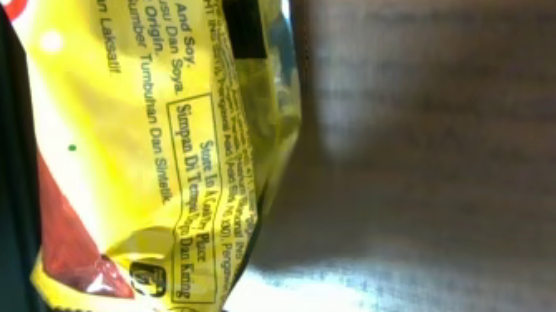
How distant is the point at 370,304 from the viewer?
0.334 ft

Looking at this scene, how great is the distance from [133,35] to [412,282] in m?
0.063

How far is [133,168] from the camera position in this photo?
0.251 feet

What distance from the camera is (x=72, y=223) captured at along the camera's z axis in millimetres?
81

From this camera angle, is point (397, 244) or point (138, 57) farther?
point (397, 244)

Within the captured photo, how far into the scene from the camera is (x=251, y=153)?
0.085m

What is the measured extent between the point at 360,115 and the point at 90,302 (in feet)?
0.180

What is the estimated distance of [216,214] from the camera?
0.270 feet

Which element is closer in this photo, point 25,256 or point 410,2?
point 410,2

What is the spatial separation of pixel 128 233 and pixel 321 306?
4.4 cm

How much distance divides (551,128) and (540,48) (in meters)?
0.012

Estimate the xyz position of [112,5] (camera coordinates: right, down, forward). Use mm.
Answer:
(-23, -21, 72)

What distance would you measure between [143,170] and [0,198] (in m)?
0.049

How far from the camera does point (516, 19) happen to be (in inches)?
3.11

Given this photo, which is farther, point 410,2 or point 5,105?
point 5,105

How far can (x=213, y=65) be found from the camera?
0.260ft

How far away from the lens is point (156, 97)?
0.251 feet

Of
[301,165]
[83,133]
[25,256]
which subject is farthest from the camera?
[25,256]

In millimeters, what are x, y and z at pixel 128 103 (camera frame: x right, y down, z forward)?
(-21, -8, 75)

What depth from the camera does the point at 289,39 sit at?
0.283 feet

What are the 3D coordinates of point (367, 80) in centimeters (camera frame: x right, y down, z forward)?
(1.4, -1.2, 8.7)

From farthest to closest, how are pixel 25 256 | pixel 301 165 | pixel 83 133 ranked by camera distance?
pixel 25 256, pixel 301 165, pixel 83 133
